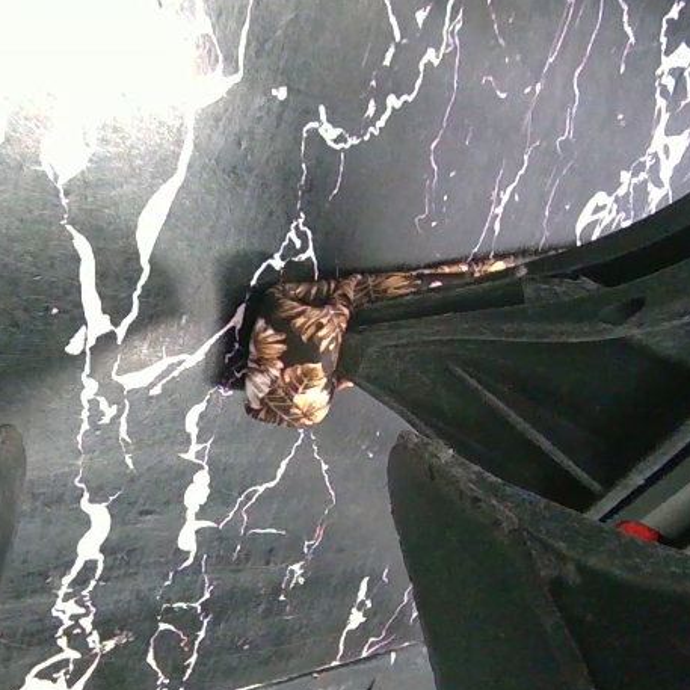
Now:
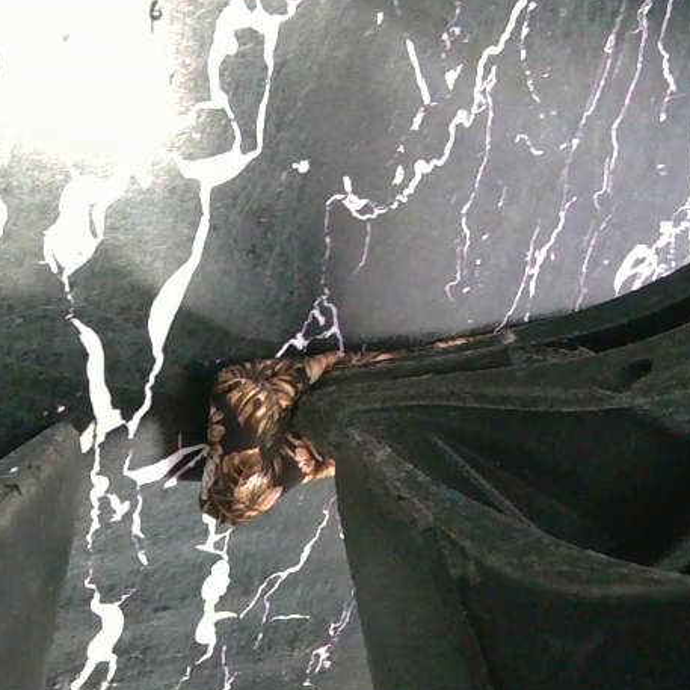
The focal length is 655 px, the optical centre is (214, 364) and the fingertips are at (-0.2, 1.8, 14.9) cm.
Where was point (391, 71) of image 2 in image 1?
[364, 6]
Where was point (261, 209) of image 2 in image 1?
[242, 131]
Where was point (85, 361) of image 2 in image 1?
[77, 266]
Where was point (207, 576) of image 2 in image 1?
[189, 484]
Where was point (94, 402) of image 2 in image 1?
[85, 306]
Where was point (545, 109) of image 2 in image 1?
[510, 53]
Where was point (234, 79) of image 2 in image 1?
[218, 5]
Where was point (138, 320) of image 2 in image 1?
[127, 231]
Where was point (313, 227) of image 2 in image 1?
[290, 152]
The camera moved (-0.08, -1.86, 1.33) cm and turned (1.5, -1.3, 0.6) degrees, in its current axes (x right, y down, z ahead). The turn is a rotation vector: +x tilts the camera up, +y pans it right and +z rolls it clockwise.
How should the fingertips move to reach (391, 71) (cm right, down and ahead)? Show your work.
Same point in image 1: (364, 6)
Lens distortion: small
With the camera's turn undone = (364, 6) rotated by (-1.5, 1.3, -0.6) degrees = (374, 25)
Shift in y = 25 − 71 = -46 px
Pixels from centre = 25 − 364 = -339 px
Depth = (focal length × move down − pixels from centre × move ahead) ÷ shift = (655 × (-1.86) − (-339) × 1.33) ÷ (-46) = (-1218.3 − (-450.87)) ÷ (-46) = -767.43 ÷ (-46) = 16.7 cm
Right of the camera = (x − centre x) × depth ÷ focal length = (391 − 214) × 16.7 ÷ 655 = 4.5 cm
Down from the camera = (y − centre y) × depth ÷ focal length = (71 − 364) × 16.7 ÷ 655 = -7.5 cm
From the fingertips = (right, down, depth) − fingertips = (4.5, -7.5, 16.7) − (-0.2, 1.8, 14.9) = (4.7, -9.3, 1.8) cm
Between the fingers? no
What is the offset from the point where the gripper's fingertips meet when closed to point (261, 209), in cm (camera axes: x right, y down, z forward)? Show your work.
Same point in image 1: (242, 131)
Lens distortion: small
With the camera's turn undone = (242, 131) rotated by (-1.5, 1.3, -0.6) degrees = (254, 150)
Shift in y = 150 − 209 = -59 px
Pixels from centre = 150 − 364 = -214 px
Depth = (focal length × move down − pixels from centre × move ahead) ÷ shift = (655 × (-1.86) − (-214) × 1.33) ÷ (-59) = (-1218.3 − (-284.62)) ÷ (-59) = -933.68 ÷ (-59) = 15.8 cm
Right of the camera = (x − centre x) × depth ÷ focal length = (261 − 214) × 15.8 ÷ 655 = 1.1 cm
Down from the camera = (y − centre y) × depth ÷ focal length = (209 − 364) × 15.8 ÷ 655 = -3.7 cm
From the fingertips = (right, down, depth) − fingertips = (1.1, -3.7, 15.8) − (-0.2, 1.8, 14.9) = (1.3, -5.5, 0.9) cm
Between the fingers? no
